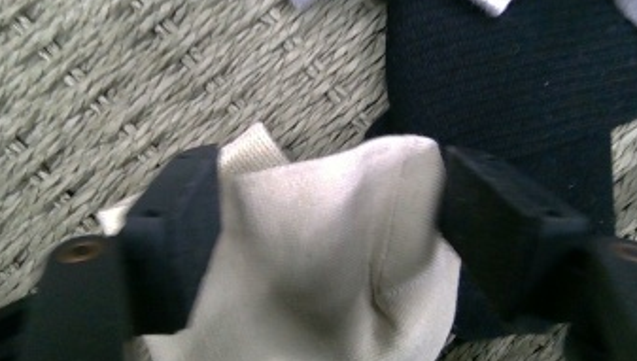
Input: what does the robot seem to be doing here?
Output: picking up a piece of fabric
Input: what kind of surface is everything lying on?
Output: A woven, straw-like surface in a greyish-beige colour.
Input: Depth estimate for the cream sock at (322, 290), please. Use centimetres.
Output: 9.6 cm
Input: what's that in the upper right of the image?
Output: a dark ribbed knit fabric item, maybe a sock
